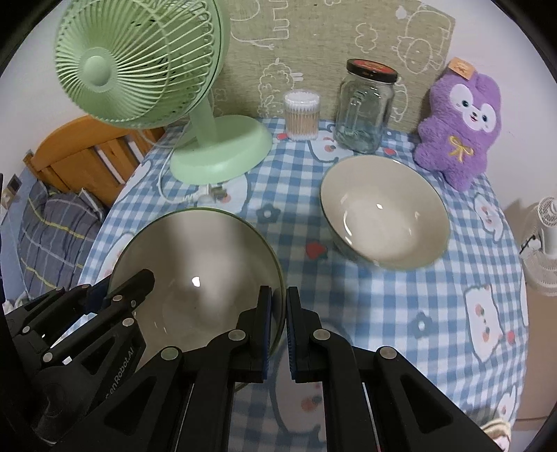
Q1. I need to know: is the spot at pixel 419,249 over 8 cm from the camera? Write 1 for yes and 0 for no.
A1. 1

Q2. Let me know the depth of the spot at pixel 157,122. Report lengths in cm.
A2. 18.6 cm or so.

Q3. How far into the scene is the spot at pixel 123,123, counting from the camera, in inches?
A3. Estimated at 6.5 in.

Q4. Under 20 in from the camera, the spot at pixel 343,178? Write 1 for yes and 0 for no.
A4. 1

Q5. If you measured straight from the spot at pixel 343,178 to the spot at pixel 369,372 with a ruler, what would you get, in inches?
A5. Straight line: 6.8 in.

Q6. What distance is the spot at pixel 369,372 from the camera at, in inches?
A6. I'd estimate 2.4 in.

